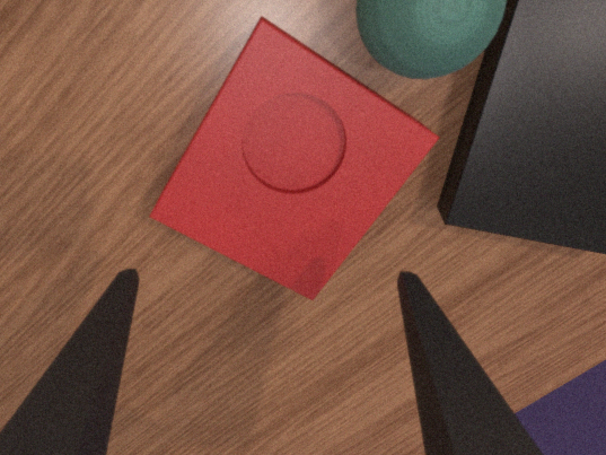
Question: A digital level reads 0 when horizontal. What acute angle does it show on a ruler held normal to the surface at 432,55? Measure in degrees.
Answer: 53 degrees

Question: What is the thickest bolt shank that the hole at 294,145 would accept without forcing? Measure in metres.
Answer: 0.032 meters

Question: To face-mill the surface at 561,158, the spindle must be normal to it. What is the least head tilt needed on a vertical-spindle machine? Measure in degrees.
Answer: 10 degrees

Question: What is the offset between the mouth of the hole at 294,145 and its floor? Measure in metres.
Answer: 0.004 meters

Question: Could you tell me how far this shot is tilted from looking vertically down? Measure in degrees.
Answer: 27 degrees

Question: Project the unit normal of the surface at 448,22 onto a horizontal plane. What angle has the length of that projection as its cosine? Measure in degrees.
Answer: 81 degrees

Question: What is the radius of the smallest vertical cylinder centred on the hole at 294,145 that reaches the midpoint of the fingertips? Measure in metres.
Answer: 0.025 meters

